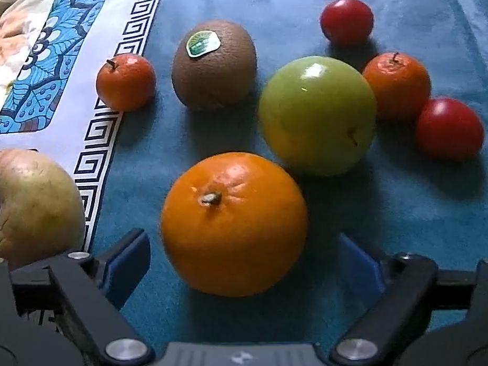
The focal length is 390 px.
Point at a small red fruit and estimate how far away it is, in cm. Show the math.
Pixel: (125, 83)
Endpoints: (125, 53), (125, 111)
Size in pixels = 111 − 53 = 58 px
Actual size ≈ 3.6 cm
Distance from the camera = focal length × actual size ÷ size in pixels = 390 × 3.6 ÷ 58 = 24.2 cm
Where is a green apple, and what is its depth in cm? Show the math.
Pixel: (315, 105)
Endpoints: (317, 56), (317, 175)
Size in pixels = 175 − 56 = 119 px
Actual size ≈ 5.3 cm
Distance from the camera = focal length × actual size ÷ size in pixels = 390 × 5.3 ÷ 119 = 17.4 cm
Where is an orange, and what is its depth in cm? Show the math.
Pixel: (233, 228)
Endpoints: (161, 212), (305, 236)
Size in pixels = √((305 − 161)² + (236 − 212)²) = 146 px
Actual size ≈ 5.3 cm
Distance from the camera = focal length × actual size ÷ size in pixels = 390 × 5.3 ÷ 146 = 14.2 cm
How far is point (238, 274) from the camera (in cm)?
13.1
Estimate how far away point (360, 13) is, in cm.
21.7
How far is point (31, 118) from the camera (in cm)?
27.2
